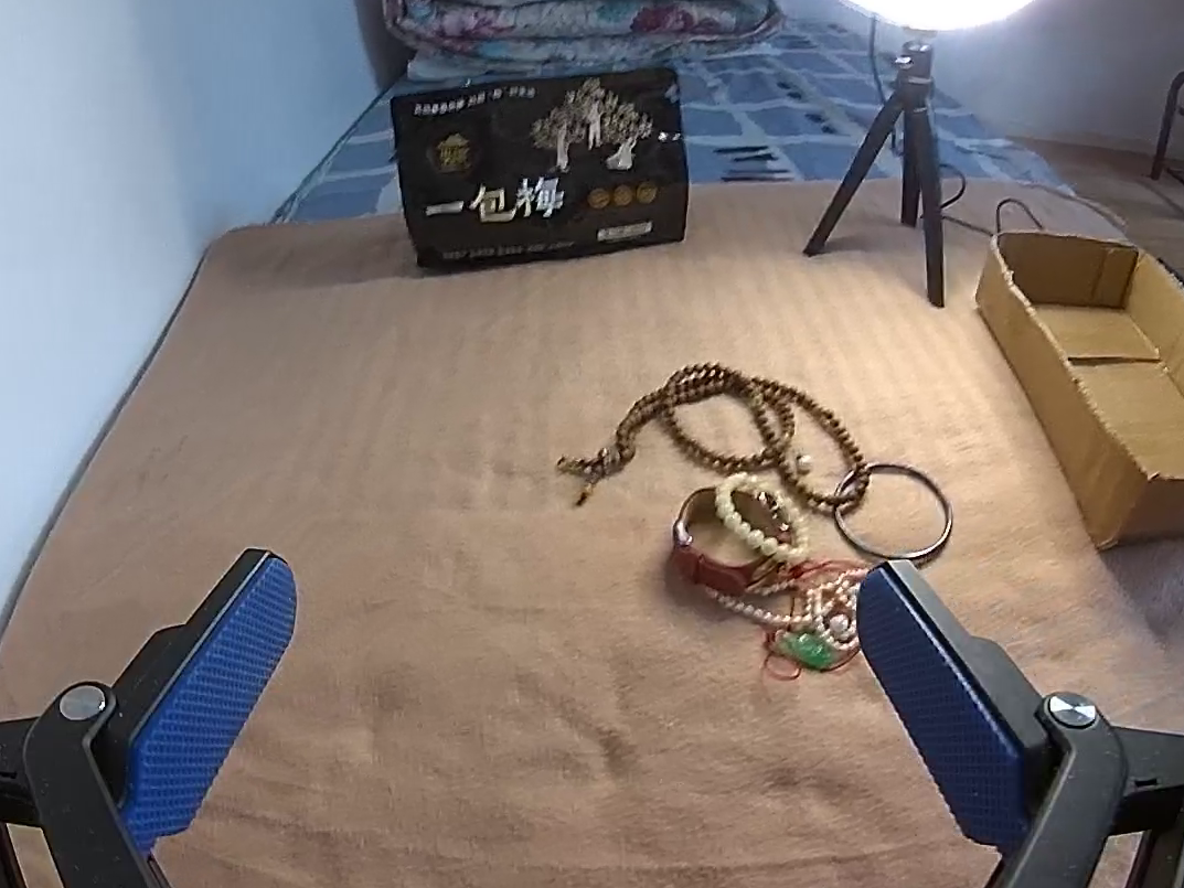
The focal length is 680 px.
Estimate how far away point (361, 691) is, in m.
0.28
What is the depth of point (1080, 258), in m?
0.44
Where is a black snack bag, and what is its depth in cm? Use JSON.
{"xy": [567, 167], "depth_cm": 54.1}
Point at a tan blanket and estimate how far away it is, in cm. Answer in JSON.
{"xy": [512, 759], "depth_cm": 25.7}
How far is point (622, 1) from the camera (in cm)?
108.5
